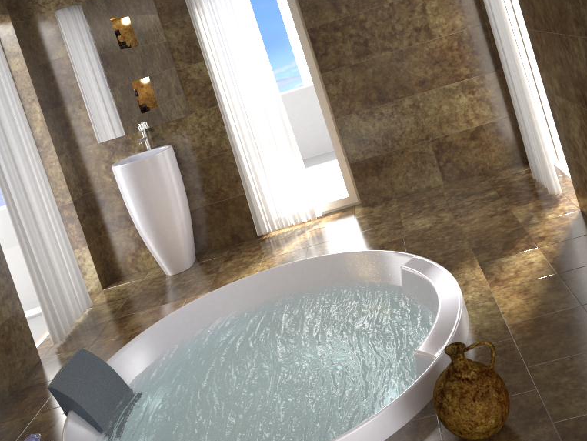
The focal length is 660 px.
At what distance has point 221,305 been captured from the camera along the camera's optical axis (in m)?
3.88

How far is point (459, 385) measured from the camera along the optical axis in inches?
84.4

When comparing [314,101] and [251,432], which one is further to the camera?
[314,101]

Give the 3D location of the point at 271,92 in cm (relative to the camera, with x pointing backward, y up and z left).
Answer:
(-496, 95, 17)

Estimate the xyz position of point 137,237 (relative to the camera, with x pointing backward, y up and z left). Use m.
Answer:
(-5.43, -0.12, 1.23)

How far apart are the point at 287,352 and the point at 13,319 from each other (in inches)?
74.9

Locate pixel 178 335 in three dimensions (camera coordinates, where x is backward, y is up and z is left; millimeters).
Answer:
(-3748, -578, 604)

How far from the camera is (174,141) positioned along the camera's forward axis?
5.16 m

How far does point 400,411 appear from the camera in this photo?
2.38 metres

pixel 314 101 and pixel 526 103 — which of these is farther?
pixel 314 101

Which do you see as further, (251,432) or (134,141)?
(134,141)

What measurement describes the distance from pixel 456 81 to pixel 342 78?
84 centimetres

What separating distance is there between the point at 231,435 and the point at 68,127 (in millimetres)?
3236

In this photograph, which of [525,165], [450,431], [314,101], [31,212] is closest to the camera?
[450,431]

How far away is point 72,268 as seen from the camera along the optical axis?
4.90 meters

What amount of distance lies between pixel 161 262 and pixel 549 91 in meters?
2.99

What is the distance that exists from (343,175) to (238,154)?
83 cm

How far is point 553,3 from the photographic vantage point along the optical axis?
113 inches

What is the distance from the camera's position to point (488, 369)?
7.14 feet

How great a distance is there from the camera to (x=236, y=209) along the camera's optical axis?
5282 millimetres

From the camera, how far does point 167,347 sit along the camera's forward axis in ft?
12.1

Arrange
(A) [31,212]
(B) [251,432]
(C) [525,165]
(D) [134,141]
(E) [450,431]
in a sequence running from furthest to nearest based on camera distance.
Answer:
1. (D) [134,141]
2. (C) [525,165]
3. (A) [31,212]
4. (B) [251,432]
5. (E) [450,431]

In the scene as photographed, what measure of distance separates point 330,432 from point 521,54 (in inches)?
119
